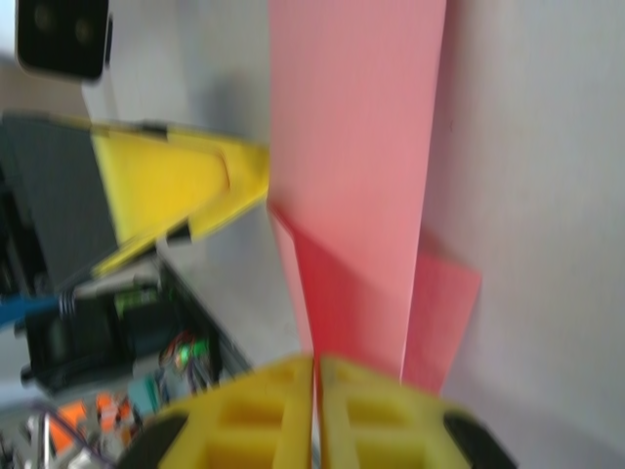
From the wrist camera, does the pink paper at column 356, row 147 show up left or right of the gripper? right
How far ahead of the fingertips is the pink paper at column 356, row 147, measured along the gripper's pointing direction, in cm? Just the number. 5.9
